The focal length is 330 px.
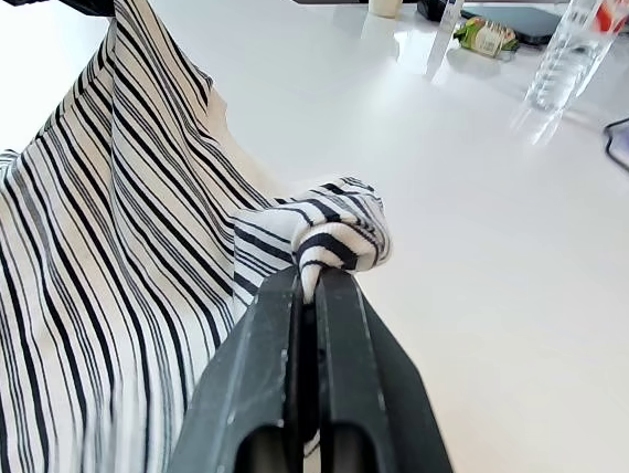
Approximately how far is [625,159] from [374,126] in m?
0.32

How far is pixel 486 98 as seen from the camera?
1.721ft

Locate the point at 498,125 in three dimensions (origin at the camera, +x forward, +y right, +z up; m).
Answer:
(0.466, 0.251, 0.151)

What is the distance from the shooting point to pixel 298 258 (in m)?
0.08

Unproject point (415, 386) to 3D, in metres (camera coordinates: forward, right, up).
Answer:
(0.061, 0.019, -0.028)

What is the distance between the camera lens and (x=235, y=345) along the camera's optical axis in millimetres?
63

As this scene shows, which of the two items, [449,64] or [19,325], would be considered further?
[449,64]

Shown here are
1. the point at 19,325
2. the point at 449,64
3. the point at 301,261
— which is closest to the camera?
the point at 301,261

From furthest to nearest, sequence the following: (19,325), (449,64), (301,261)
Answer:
(449,64) → (19,325) → (301,261)

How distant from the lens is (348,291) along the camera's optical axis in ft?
0.24

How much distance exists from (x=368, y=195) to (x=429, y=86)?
510 millimetres

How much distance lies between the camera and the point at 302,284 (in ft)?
0.26

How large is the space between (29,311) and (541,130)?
58.3 cm

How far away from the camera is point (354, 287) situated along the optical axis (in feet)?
0.24

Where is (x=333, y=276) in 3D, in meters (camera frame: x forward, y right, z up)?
(0.078, 0.004, -0.009)

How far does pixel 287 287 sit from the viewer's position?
0.246 feet

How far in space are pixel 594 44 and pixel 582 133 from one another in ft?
0.37

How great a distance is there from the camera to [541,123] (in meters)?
0.49

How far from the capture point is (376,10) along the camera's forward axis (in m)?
0.78

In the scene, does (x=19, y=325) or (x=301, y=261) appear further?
(x=19, y=325)

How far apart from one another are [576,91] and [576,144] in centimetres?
9.9
